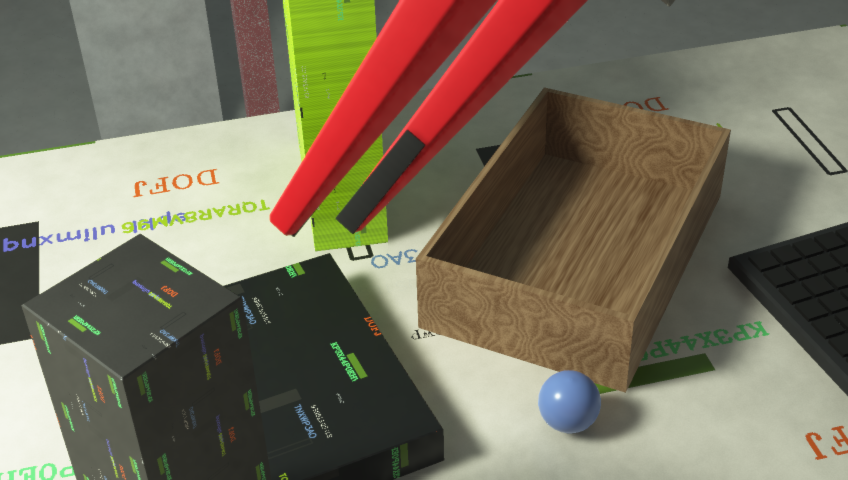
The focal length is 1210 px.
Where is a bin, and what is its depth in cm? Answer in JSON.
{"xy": [574, 236], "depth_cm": 92.9}
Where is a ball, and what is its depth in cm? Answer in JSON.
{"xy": [569, 401], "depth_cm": 75.3}
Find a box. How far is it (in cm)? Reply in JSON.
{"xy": [331, 381], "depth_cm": 77.7}
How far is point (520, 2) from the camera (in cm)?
35.1
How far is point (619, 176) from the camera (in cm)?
98.8
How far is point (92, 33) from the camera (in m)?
2.336
